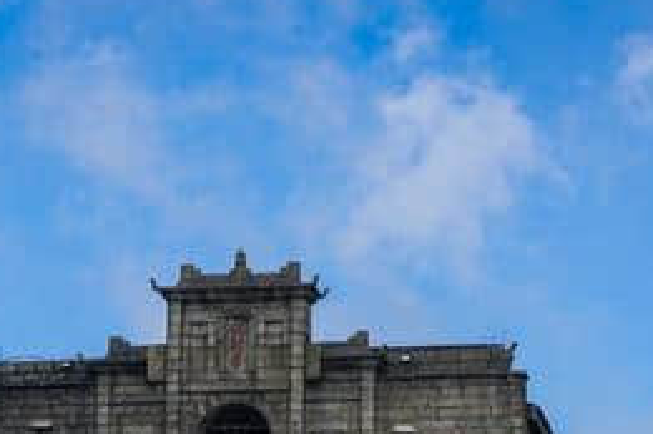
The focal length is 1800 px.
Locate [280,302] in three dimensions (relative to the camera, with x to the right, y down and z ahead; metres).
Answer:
(-0.94, 1.73, 36.36)

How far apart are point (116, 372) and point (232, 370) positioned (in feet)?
7.97

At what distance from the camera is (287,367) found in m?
36.0

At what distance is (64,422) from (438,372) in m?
7.74

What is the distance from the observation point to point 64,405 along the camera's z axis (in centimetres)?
3679

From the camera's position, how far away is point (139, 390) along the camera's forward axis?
119 ft

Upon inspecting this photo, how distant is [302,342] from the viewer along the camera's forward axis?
36041 millimetres

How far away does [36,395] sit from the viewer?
37.0 metres

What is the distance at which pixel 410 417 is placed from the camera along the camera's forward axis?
35948mm

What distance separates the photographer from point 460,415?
117ft

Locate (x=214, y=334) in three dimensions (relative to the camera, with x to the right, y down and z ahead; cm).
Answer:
(-226, 239, 3630)

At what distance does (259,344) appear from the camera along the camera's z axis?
3620 centimetres

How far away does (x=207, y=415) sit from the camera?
35.9 m

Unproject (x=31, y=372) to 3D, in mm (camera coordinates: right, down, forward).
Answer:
(-6152, 3241, 37275)
